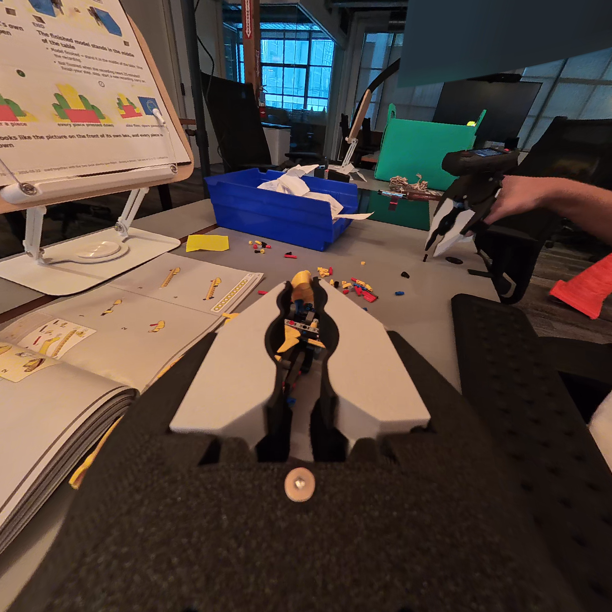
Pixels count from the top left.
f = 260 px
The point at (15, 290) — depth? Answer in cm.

The scene depth at the point at (15, 290) is 34.3 centimetres.

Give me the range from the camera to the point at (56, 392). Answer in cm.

Relative to the camera, the point at (56, 392) sits at a depth of 19.2 centimetres.

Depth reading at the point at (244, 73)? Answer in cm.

Looking through the camera, the point at (244, 73) is about 357.3 centimetres away.

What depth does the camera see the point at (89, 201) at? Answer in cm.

The estimated depth of the point at (89, 201) from the camera is 249.4 centimetres.

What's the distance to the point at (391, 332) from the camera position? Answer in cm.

The camera sees the point at (391, 332) at a depth of 9.5 centimetres.

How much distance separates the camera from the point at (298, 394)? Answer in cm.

From the viewpoint of this photo, the point at (298, 394) is 25.1 centimetres away.

